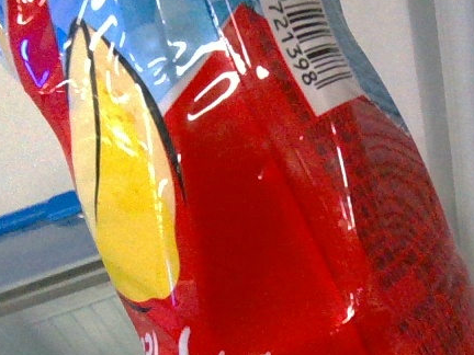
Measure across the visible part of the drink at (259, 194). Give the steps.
True span ≈ 5.3 cm
Edge pixels: (107, 272), (404, 122)
Span in pixels = √((404 - 107)² + (272 - 122)²) = 333 px
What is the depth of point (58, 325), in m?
0.73
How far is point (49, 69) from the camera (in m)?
0.06
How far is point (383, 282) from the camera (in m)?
0.06
